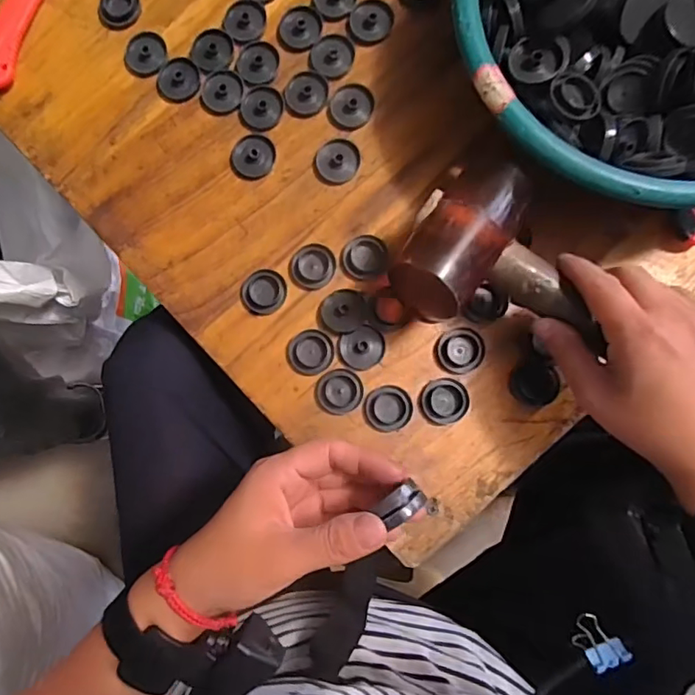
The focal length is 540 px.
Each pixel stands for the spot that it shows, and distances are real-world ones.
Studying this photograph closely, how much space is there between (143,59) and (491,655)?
553 millimetres

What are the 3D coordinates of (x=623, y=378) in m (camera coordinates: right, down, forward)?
(0.148, 0.019, 0.327)

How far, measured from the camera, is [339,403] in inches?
15.90

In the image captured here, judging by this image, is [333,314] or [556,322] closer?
[556,322]

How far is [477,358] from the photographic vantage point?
1.372 feet

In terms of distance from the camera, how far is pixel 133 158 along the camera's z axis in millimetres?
423

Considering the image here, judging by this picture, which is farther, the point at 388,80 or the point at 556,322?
the point at 388,80

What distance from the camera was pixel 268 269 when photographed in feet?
1.362

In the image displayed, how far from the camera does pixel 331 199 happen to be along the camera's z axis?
0.431 m

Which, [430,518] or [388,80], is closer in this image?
[430,518]

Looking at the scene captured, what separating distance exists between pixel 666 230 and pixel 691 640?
319 mm

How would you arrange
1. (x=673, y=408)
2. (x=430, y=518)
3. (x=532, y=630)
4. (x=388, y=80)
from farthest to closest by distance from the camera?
1. (x=532, y=630)
2. (x=388, y=80)
3. (x=430, y=518)
4. (x=673, y=408)

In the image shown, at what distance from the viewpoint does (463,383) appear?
41.6 centimetres

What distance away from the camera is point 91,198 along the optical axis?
41.7 cm

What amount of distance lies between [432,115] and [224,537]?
34.7 centimetres

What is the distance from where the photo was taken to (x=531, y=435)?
415mm

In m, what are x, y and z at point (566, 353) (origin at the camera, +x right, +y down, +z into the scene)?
(0.130, 0.006, 0.358)

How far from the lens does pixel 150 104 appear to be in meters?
0.431

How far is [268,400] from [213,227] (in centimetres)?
14.2

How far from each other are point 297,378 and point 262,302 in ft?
0.206

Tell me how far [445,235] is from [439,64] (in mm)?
178

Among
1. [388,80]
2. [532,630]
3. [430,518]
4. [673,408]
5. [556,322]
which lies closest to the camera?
[673,408]

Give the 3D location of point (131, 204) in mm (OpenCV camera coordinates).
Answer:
(-172, -113, 417)
